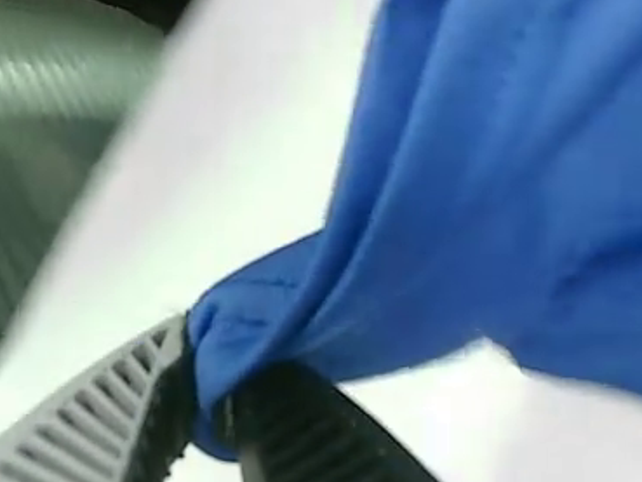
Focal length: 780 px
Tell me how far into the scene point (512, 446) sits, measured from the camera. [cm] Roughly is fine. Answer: Looks like 29cm.
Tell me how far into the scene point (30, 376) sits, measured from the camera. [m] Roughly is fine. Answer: Its depth is about 0.49m.
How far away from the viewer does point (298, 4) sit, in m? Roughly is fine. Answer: Somewhere near 0.33m.
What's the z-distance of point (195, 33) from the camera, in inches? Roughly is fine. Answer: Close to 15in.
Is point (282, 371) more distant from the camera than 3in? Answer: Yep.
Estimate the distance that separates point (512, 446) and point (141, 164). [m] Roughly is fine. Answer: Around 0.23m.
